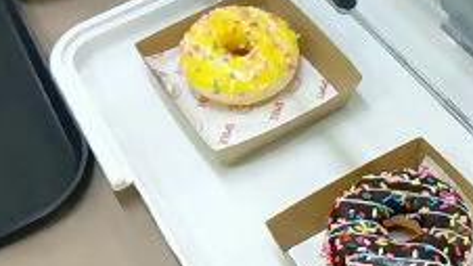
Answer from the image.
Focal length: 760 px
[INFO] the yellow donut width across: 90 mm.
